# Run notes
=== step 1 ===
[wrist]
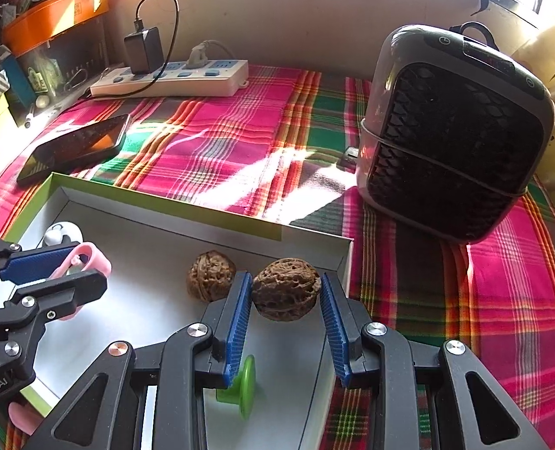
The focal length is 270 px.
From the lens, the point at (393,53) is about 111 millimeters away.
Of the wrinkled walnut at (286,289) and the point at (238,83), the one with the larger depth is the point at (238,83).
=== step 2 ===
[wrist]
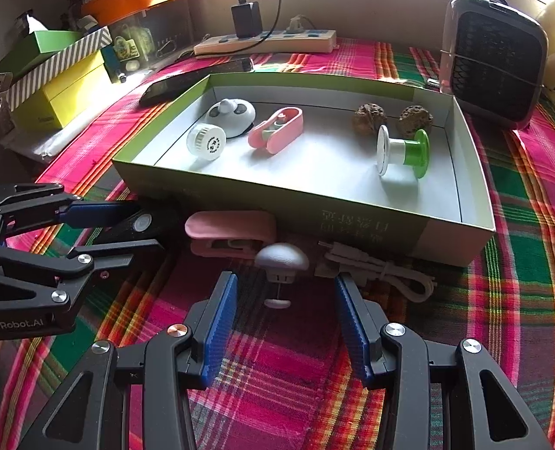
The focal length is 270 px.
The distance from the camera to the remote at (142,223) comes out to 145 millimeters.
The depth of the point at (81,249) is 107 millimeters.
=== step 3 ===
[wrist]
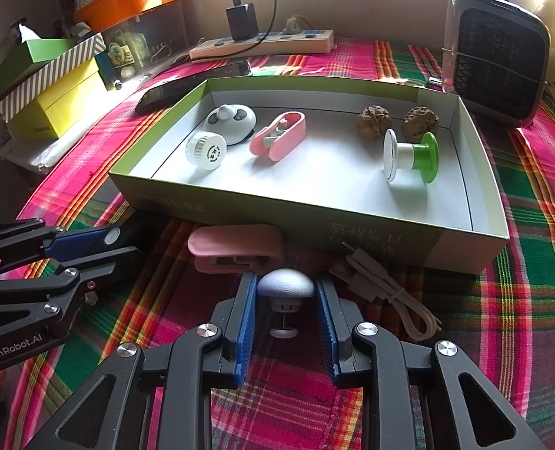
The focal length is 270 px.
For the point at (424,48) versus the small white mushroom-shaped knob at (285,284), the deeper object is the point at (424,48).
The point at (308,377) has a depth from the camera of 105 millimeters.
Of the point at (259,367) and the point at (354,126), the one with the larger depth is the point at (354,126).
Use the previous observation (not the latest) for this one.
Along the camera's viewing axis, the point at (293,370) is 109 millimeters out.
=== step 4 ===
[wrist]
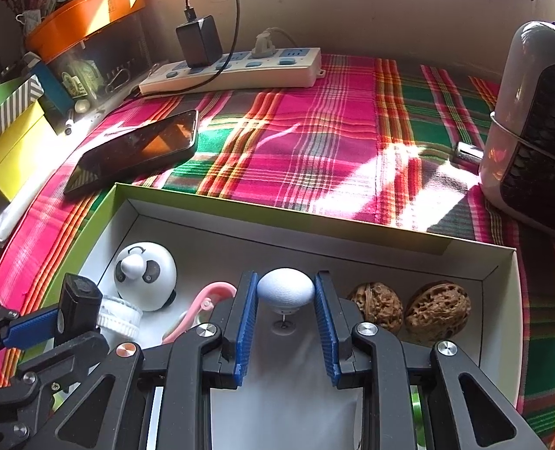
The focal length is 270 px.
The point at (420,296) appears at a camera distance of 103 millimeters.
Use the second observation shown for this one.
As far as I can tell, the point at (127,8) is 338 millimeters from the camera.
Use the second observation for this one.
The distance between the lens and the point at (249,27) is 370 millimeters.
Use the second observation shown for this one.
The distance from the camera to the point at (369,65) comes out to 308 millimeters.
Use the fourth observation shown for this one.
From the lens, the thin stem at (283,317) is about 127 millimeters away.
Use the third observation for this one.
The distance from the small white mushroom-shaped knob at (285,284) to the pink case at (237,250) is 31 millimeters.
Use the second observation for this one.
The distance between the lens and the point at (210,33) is 533 millimeters.
